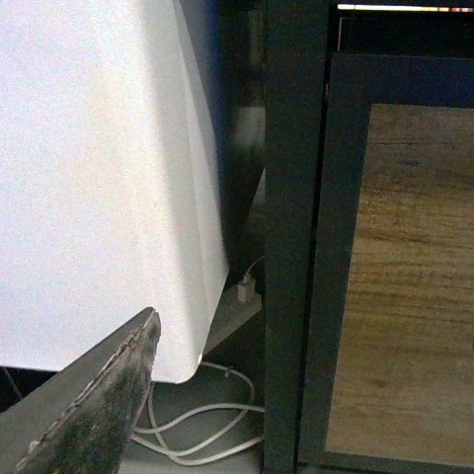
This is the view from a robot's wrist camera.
1. Of two statements, 'the wooden shelf board at x=460, y=277 is left of the centre' and 'the wooden shelf board at x=460, y=277 is right of the centre', which is false, the first or the second?
the first
2. If the picture stays fixed, which way must the frame move to put the wooden shelf board at x=460, y=277 in the centre, right or left?
right
3. Facing the same way as the lens, would the large white box at x=73, y=178 be off to your right or left?
left
4. To put the large white box at x=73, y=178 dead centre, is aiming the camera a bit more to the left the correct fix?
yes
